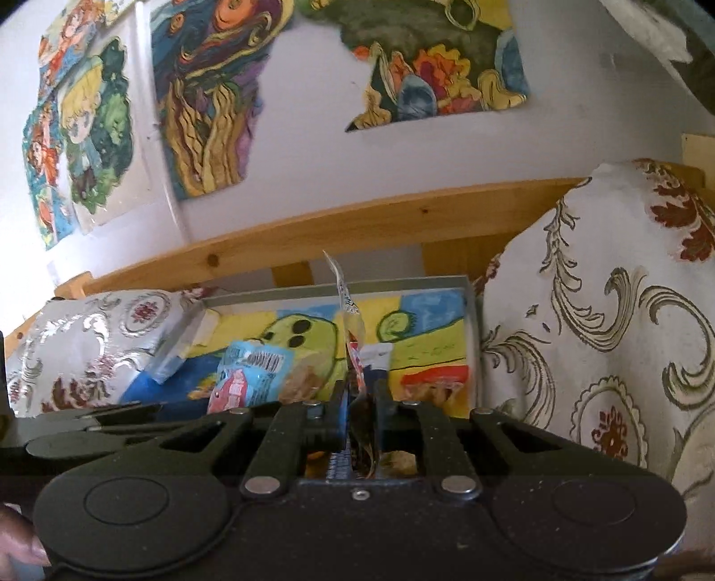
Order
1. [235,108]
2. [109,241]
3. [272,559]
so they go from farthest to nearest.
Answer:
1. [109,241]
2. [235,108]
3. [272,559]

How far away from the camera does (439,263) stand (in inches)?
14.72

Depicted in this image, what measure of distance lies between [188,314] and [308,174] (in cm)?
24.7

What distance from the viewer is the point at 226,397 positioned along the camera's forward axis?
0.612 feet

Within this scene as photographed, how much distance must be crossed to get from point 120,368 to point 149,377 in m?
0.04

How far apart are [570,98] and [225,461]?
0.48m

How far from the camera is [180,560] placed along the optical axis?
3.3cm

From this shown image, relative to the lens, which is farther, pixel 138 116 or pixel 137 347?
pixel 138 116

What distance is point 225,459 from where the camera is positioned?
6.6 centimetres

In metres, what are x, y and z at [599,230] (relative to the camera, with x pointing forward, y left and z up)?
(0.200, -0.178, 0.059)

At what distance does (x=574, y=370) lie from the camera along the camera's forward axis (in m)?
0.18

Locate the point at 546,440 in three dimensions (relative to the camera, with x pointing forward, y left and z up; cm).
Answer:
(6.8, -4.5, -3.2)

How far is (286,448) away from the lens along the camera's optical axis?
7.0 centimetres

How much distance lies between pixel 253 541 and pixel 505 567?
1.50 inches

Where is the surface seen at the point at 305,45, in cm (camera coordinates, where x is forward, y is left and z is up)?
(32.9, 7.2, 33.9)

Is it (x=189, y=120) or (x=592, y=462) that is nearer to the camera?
(x=592, y=462)

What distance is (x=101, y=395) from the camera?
0.965 ft

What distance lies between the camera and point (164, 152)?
0.42 meters

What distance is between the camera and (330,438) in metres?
0.09

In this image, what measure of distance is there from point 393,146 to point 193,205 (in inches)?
12.42

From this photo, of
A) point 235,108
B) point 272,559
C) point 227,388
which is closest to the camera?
point 272,559

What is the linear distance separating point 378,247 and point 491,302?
0.15 meters

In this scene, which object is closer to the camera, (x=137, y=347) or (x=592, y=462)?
(x=592, y=462)
